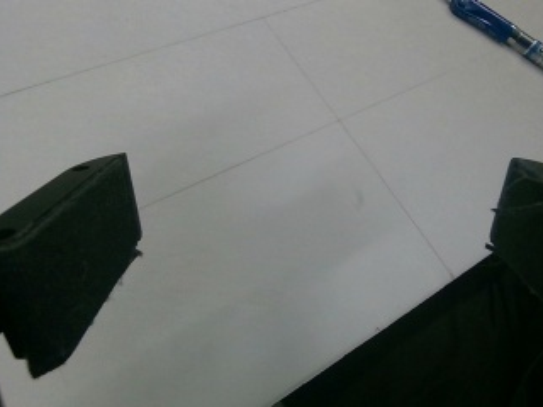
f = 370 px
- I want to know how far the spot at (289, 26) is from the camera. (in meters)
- 0.24 m
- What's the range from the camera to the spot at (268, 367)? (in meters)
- 0.16 m
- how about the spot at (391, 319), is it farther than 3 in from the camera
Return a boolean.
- True
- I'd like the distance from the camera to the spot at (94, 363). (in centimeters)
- 15 cm
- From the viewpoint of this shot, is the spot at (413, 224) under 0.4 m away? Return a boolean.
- True
